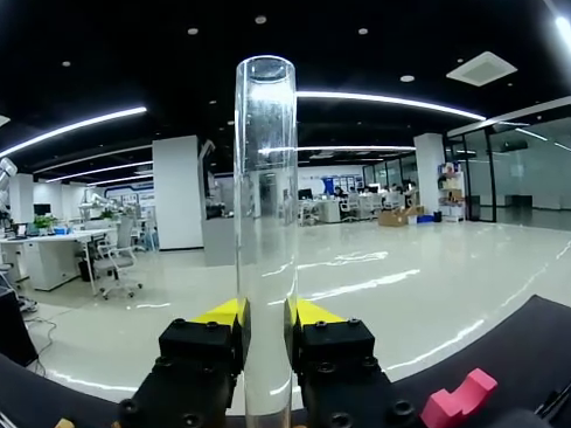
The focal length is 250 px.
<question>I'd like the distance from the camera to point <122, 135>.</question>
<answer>4.01 m</answer>
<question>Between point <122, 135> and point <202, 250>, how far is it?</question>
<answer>2.92 m</answer>
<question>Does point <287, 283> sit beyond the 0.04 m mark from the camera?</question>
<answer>yes</answer>
